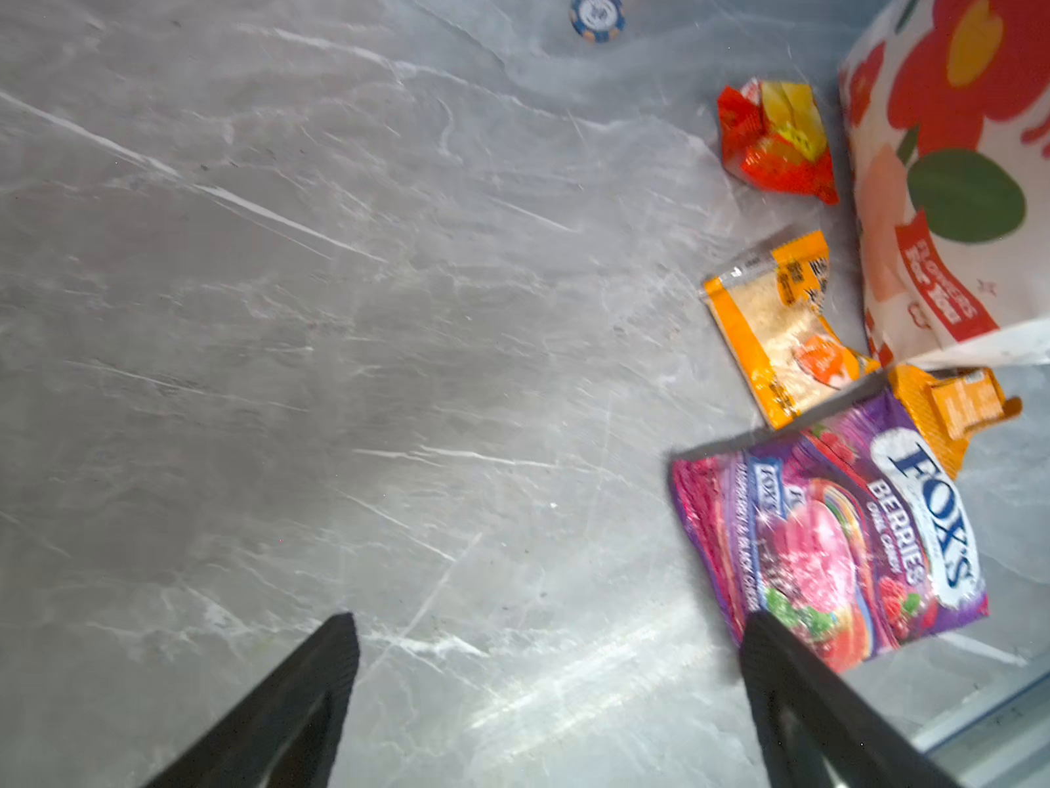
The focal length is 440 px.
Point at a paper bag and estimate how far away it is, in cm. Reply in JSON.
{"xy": [1027, 205], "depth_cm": 18.4}
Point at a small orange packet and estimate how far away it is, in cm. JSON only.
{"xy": [954, 408], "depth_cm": 27.3}
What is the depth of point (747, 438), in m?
0.281
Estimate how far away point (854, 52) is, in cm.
28.7
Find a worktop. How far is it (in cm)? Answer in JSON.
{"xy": [277, 341], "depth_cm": 27.6}
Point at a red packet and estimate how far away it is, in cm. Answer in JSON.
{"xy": [776, 144], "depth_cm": 27.1}
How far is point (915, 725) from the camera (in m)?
0.258
